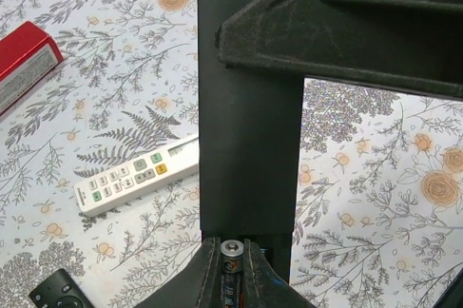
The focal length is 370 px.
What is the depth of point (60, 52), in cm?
44.1
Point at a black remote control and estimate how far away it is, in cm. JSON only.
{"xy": [58, 294], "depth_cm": 34.6}
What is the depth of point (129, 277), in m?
0.36
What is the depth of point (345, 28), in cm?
11.7
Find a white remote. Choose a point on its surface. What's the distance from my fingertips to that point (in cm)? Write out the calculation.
Where the fingertips would meet: pixel (232, 250), depth ≈ 14.9 cm
White remote: pixel (149, 172), depth ≈ 37.9 cm
Ahead = object depth - fingertip depth = 37.9 - 14.9 = 23.0 cm
Right of the fingertips ≈ -8.6 cm
Down from the fingertips ≈ -5.1 cm
Total distance = sqrt(ahead^2 + right^2 + down^2) = sqrt(23.0^2 + (-8.6)^2 + (-5.1)^2) = 25.1 cm
